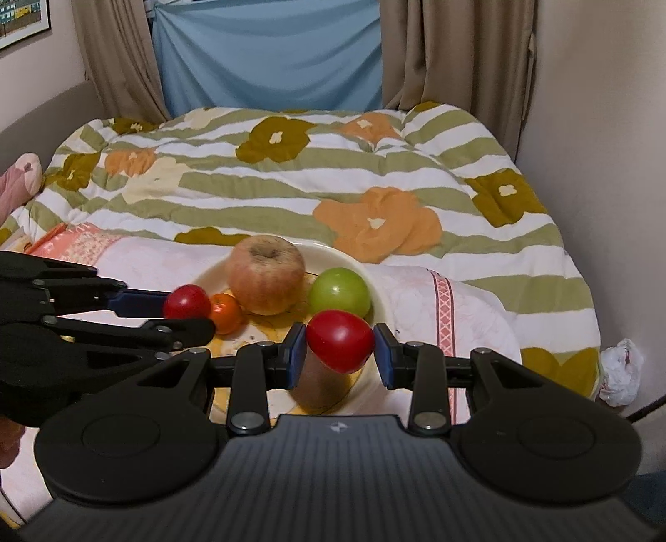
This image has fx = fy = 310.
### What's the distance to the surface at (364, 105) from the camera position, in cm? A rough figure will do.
Roughly 133 centimeters.

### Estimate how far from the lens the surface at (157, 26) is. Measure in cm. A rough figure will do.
Roughly 104 centimeters.

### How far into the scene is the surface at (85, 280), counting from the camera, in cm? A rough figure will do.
Roughly 14 centimeters.

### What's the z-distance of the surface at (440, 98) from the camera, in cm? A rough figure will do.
Roughly 101 centimeters.

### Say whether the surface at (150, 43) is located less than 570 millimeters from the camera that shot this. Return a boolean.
False

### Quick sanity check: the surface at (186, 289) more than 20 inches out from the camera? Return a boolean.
False

